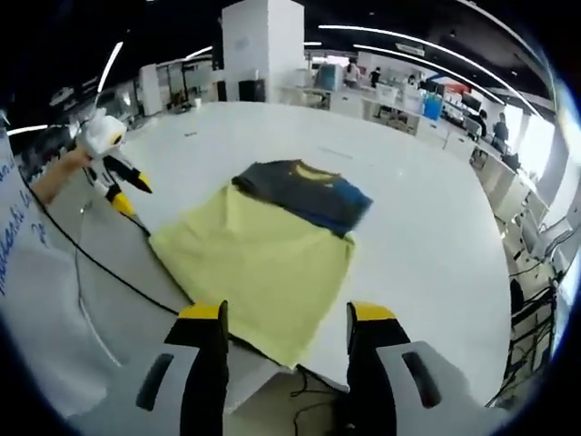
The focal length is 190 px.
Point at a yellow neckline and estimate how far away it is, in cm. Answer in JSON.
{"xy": [314, 173], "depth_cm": 49.4}
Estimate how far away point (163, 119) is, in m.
1.278
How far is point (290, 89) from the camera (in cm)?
278.9
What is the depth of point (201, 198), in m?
0.437
